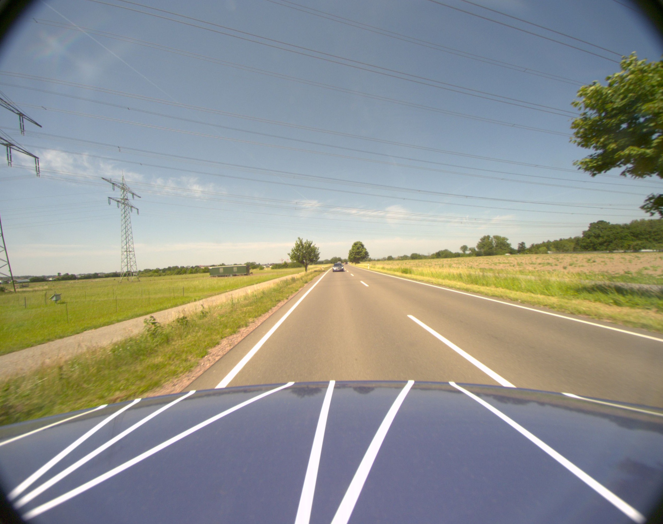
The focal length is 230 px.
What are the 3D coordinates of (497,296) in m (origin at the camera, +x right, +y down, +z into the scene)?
(6.85, 1.32, 9.69)

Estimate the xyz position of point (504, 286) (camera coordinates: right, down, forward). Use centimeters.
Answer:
(838, 108, 1137)

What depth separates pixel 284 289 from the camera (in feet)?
54.2

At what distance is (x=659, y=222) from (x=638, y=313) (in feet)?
8.60

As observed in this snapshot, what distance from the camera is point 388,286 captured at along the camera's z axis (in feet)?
48.4

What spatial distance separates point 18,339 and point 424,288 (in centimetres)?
1874

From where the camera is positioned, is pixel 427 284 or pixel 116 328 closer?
pixel 116 328

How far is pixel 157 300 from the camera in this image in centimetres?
2033

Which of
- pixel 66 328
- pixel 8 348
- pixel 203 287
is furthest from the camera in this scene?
pixel 203 287

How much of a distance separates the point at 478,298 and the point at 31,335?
19386 mm

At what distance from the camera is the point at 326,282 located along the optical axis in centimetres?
1940

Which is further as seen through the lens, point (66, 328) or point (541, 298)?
point (66, 328)

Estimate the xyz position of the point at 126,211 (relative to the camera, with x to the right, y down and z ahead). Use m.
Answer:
(-62.08, -15.79, 70.11)

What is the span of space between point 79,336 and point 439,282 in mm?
18912

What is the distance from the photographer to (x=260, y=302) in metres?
11.0

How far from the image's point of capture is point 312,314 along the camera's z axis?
7667 millimetres

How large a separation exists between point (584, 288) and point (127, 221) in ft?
312

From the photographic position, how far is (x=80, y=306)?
1883 cm

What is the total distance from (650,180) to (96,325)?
22.5 m

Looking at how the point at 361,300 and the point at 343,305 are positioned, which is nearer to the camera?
the point at 343,305

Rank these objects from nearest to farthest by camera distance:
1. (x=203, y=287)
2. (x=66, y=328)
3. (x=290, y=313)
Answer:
(x=290, y=313)
(x=66, y=328)
(x=203, y=287)

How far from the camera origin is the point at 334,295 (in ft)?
38.3

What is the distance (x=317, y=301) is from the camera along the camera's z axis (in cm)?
1023
